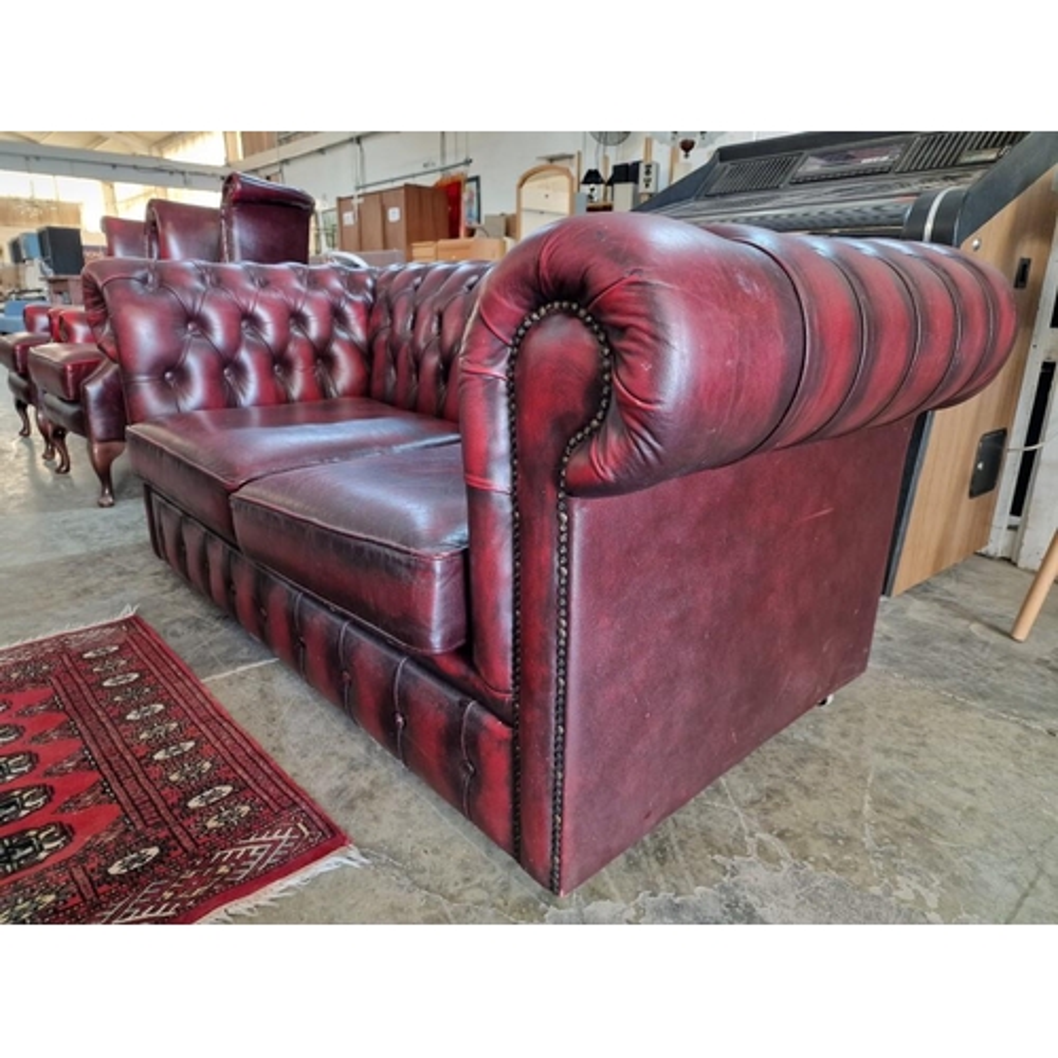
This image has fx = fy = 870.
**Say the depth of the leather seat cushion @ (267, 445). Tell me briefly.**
Approximately 1.85 metres.

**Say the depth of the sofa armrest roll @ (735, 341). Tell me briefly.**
Approximately 1.02 metres.

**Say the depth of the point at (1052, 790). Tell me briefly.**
Approximately 1.55 metres.

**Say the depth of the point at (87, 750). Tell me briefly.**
Approximately 1.63 metres.

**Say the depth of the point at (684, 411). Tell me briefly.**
Approximately 1.00 metres.

